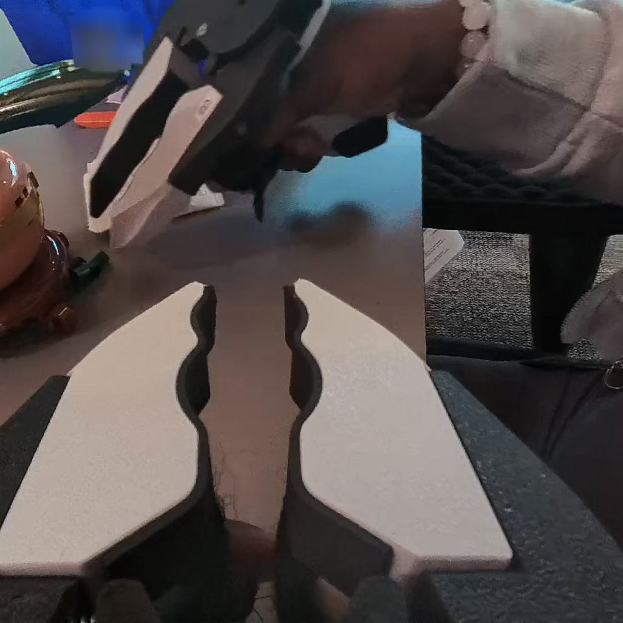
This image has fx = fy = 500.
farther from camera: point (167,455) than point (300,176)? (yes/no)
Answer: no
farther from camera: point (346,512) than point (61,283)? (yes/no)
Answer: no
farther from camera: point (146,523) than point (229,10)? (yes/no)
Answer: no
